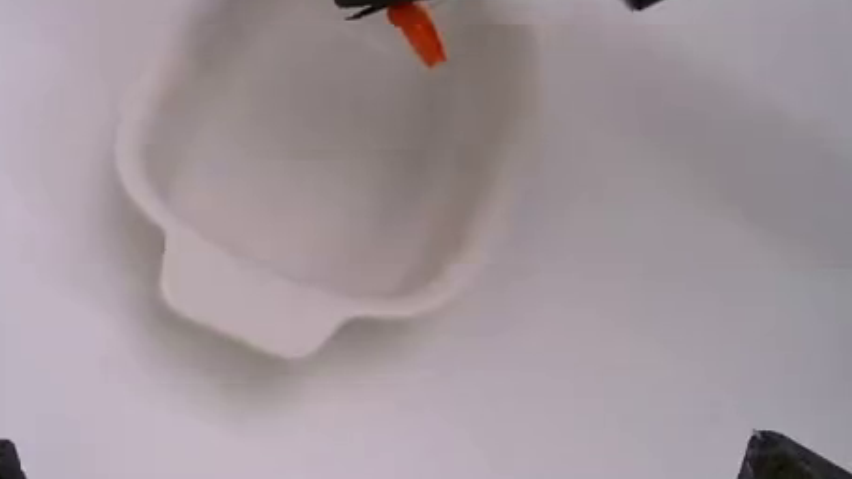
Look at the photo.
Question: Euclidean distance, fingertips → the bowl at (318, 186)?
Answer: 8.7 inches

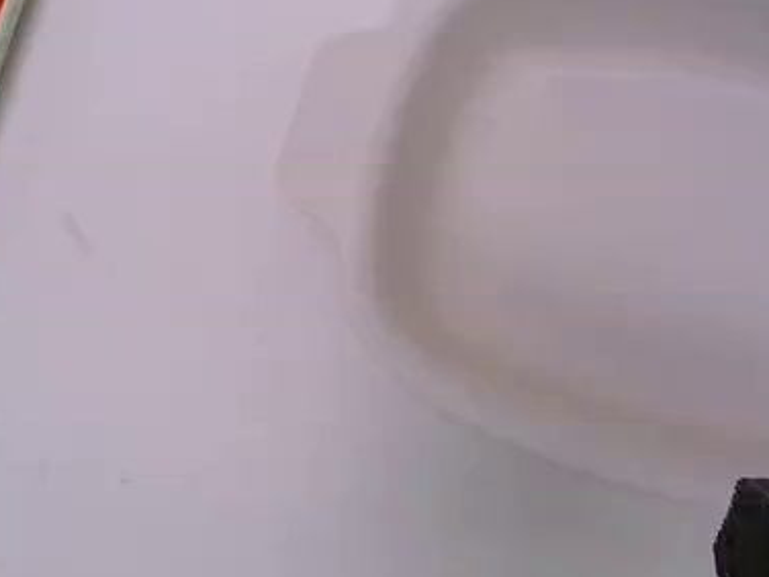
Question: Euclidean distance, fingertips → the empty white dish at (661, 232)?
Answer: 7.2 inches

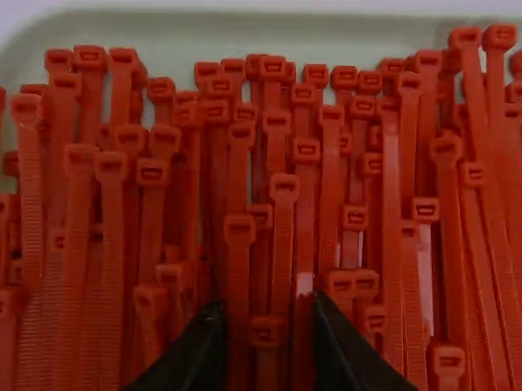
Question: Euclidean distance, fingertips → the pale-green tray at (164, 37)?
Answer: 4.1 inches

